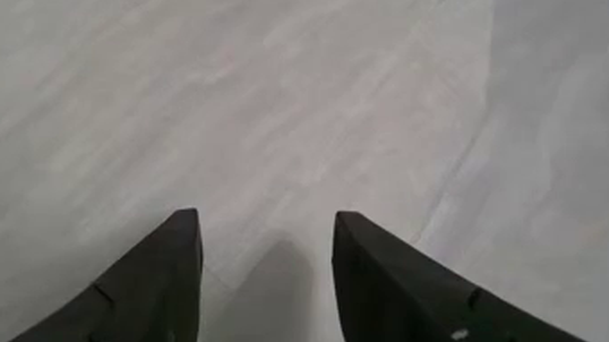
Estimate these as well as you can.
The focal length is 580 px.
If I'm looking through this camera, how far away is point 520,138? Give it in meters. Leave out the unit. 0.177
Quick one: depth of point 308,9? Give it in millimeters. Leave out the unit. 162
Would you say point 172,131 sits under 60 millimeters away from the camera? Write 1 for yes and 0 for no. 0
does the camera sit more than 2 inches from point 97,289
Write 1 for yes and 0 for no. 1
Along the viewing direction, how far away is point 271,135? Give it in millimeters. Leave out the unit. 143
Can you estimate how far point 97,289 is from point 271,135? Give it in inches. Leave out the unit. 3.1
